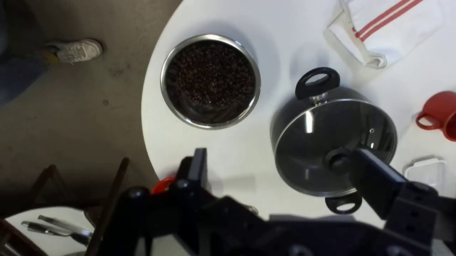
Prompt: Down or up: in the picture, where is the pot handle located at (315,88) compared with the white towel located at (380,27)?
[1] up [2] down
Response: 2

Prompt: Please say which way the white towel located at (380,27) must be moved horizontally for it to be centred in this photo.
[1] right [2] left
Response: 2

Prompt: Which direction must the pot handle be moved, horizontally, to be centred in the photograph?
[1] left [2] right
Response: 1

